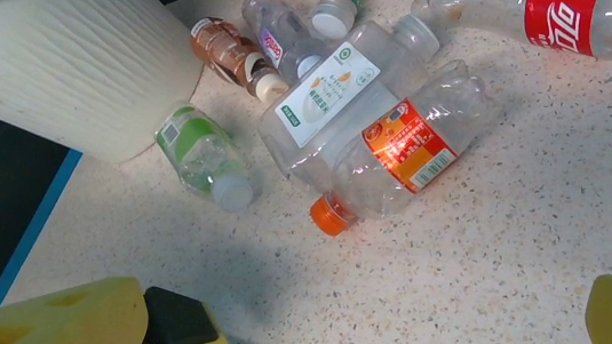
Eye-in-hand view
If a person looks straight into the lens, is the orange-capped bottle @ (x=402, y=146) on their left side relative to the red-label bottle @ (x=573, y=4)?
no
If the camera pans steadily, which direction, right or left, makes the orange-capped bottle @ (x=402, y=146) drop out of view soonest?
left
